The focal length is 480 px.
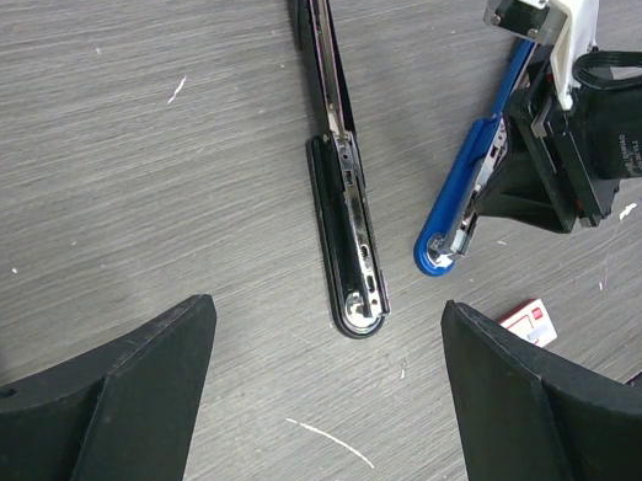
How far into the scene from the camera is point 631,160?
10.10 inches

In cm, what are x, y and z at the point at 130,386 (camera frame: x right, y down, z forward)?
(-3.5, 2.7, 8.9)

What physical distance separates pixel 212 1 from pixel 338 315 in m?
0.254

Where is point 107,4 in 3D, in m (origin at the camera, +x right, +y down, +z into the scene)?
(-0.148, -0.164, 0.339)

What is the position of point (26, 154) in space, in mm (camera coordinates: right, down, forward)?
(-186, -54, 308)

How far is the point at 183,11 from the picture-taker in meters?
0.357

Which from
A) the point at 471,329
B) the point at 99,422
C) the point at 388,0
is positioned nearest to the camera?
the point at 99,422

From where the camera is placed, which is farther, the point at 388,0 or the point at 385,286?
the point at 388,0

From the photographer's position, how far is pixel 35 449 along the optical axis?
61 millimetres

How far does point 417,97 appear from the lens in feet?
1.373

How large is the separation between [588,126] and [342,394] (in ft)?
0.790

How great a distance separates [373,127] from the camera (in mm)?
399

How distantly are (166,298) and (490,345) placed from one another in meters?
0.262

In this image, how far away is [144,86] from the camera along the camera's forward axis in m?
0.340

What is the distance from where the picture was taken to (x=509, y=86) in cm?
43.0

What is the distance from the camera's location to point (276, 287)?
0.351 m

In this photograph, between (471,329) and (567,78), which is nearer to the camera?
(471,329)

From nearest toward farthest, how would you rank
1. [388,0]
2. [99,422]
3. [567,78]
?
[99,422]
[567,78]
[388,0]

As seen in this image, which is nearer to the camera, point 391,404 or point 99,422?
point 99,422

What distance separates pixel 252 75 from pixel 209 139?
62 mm

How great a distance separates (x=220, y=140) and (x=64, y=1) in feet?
0.446

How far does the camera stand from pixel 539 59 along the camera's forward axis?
0.288 m

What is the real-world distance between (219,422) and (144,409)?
0.813ft
